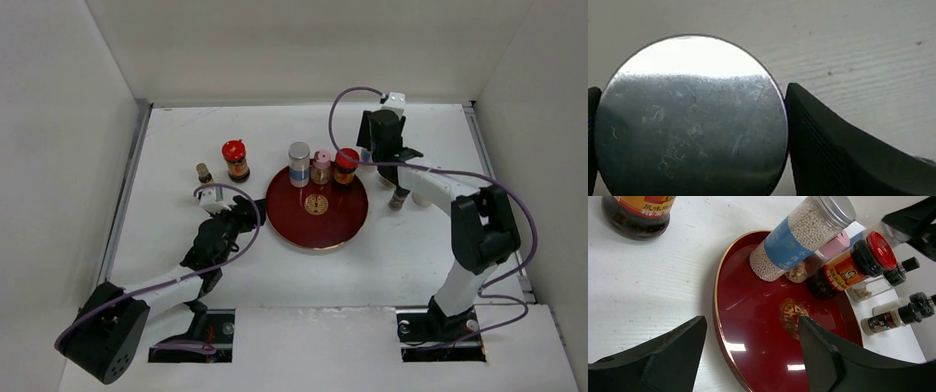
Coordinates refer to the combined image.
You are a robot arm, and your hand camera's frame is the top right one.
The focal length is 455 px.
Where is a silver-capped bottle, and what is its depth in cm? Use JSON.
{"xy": [691, 103], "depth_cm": 13.2}
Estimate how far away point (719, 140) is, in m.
0.129
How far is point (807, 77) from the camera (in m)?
0.287
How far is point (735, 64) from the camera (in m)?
0.135
